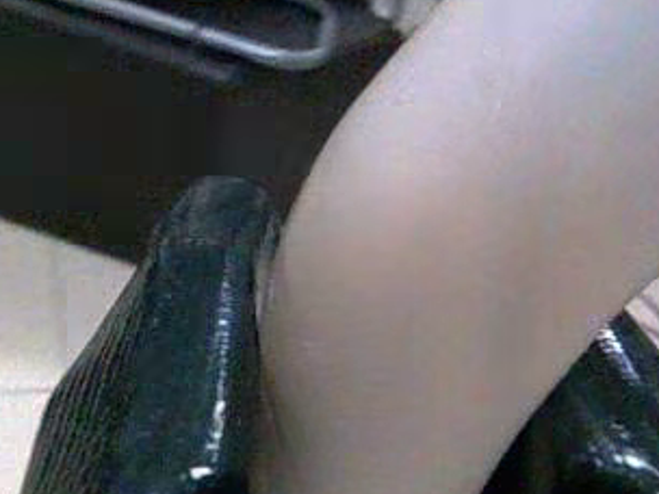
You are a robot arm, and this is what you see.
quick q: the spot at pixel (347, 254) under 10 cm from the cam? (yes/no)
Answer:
yes
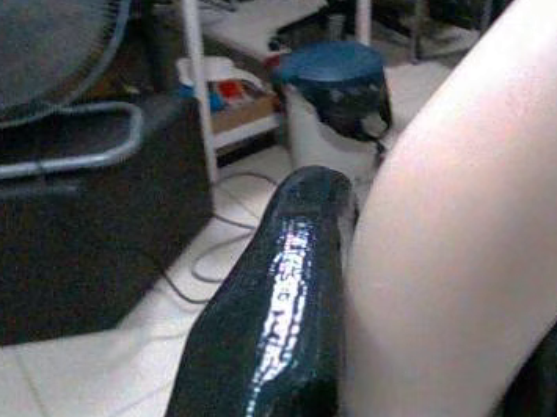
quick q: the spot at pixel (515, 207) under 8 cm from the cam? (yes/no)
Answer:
yes
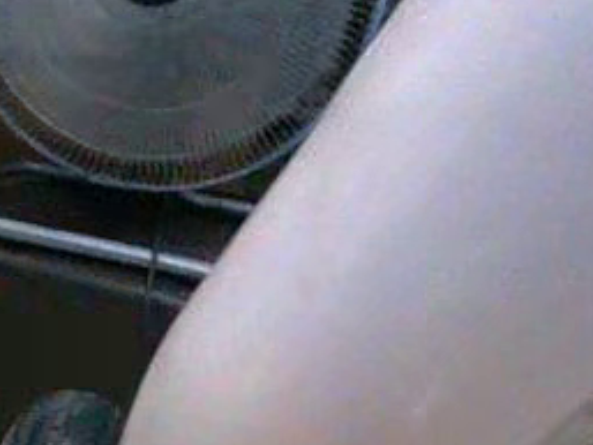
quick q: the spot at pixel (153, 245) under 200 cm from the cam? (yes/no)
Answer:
yes
